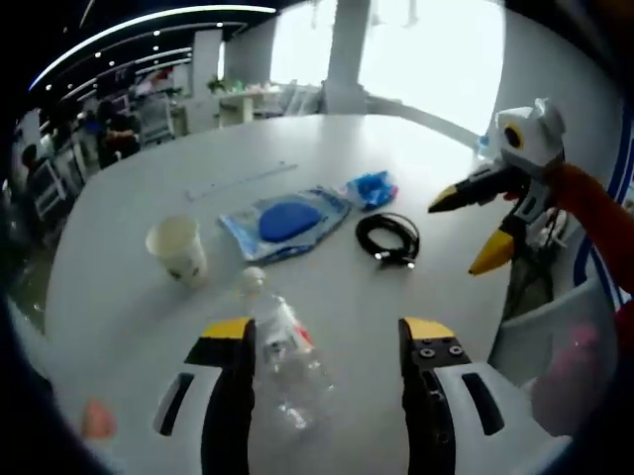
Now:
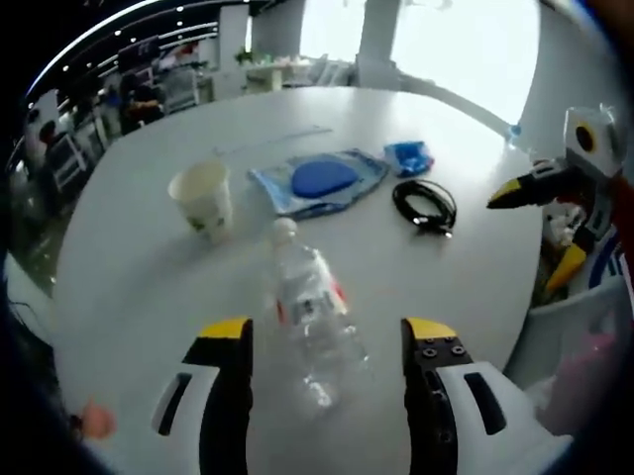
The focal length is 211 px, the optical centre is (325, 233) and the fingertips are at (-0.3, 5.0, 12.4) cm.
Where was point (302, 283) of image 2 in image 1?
[269, 327]
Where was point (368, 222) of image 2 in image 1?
[332, 261]
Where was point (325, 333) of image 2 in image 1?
[294, 368]
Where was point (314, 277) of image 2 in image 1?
[280, 322]
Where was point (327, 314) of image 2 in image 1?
[292, 353]
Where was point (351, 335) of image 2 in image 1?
[316, 369]
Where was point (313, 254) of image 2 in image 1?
[279, 301]
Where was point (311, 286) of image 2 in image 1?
[277, 330]
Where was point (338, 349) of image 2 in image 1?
[307, 380]
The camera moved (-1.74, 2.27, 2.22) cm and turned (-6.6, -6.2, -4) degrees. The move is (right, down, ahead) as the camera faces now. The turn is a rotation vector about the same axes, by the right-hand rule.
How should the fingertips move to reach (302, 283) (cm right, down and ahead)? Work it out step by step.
Same point in image 1: (269, 327)
Lens distortion: too large to triangulate
Depth: about 15.3 cm
Right of the camera = (x - centre x) * depth / focal length = (302 - 325) * 15.3 / 211 = -1.7 cm
Down from the camera = (y - centre y) * depth / focal length = (283 - 233) * 15.3 / 211 = 3.6 cm
Offset = (right, down, depth) - fingertips = (-1.7, 3.6, 15.3) - (-0.3, 5.0, 12.4) = (-1.4, -1.4, 2.9) cm
Between the fingers? no
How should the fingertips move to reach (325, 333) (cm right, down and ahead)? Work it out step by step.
Same point in image 1: (294, 368)
Lens distortion: too large to triangulate
Depth: about 13.6 cm
Right of the camera: about 0.0 cm
Down from the camera: about 7.1 cm
Offset = (right, down, depth) - fingertips = (0.0, 7.1, 13.6) - (-0.3, 5.0, 12.4) = (0.3, 2.1, 1.2) cm
Between the fingers? no
